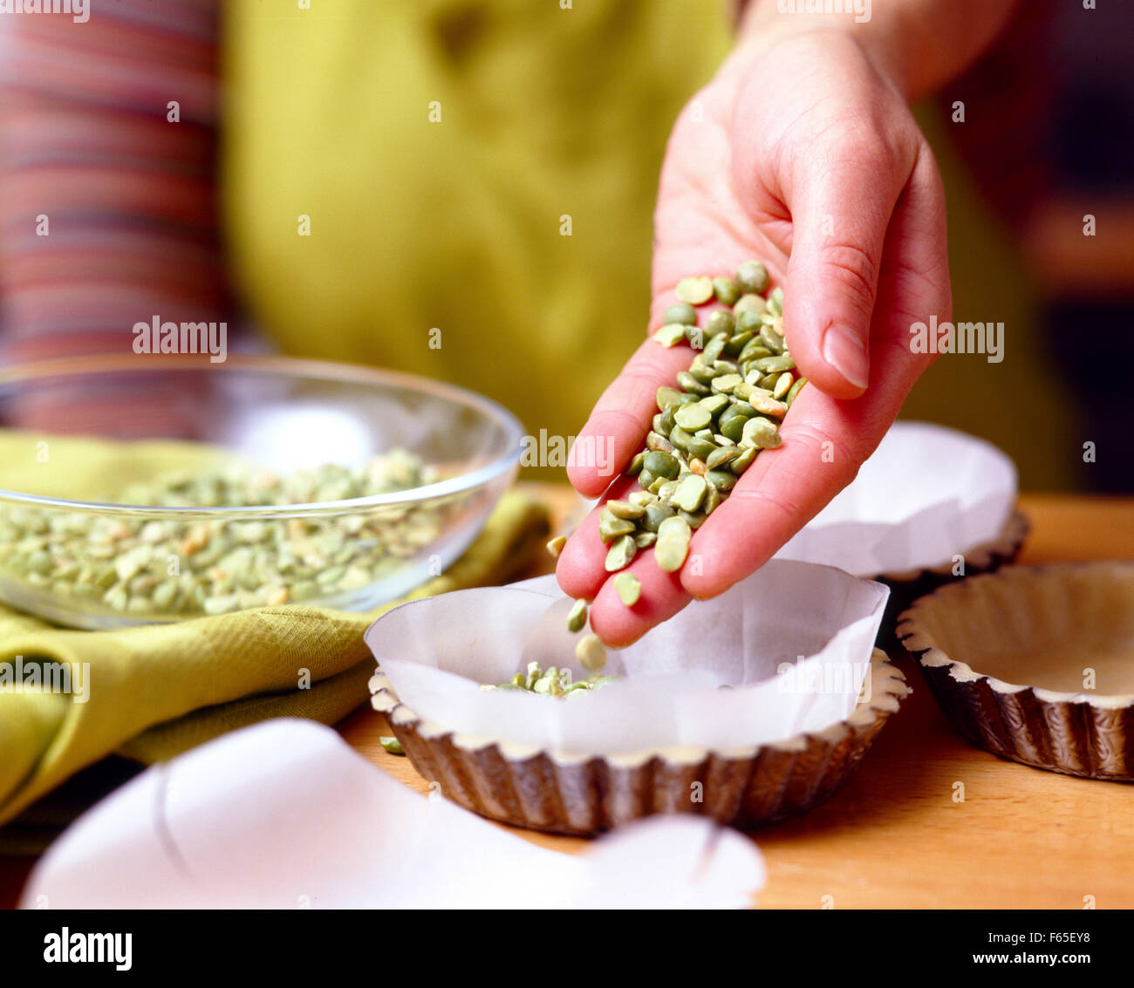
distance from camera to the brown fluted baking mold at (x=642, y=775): 37.3 cm
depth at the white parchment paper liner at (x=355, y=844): 37.7 cm
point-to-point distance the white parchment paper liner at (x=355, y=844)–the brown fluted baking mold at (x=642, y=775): 6.5 cm
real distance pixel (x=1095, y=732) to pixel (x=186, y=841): 21.1 cm
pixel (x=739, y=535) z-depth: 39.6 cm
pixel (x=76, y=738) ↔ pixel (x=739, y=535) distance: 15.8 cm
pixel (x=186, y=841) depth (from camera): 36.0 cm
